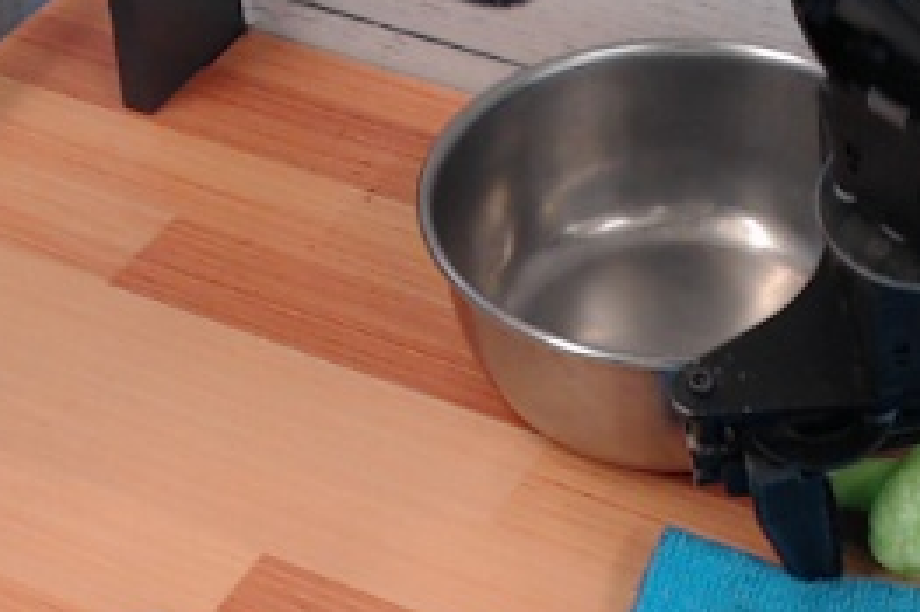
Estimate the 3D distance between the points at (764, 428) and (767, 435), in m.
0.002
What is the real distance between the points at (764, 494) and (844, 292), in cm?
4.3
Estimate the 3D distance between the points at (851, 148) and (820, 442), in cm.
8.2
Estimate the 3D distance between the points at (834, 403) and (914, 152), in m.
0.07
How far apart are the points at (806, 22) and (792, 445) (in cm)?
10.0
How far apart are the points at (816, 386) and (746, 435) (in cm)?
1.9
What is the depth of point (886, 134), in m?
0.35
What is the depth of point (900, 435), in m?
0.43
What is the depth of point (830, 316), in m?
0.42
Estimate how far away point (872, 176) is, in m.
0.36
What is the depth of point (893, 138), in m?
0.35
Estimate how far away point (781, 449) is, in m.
0.42
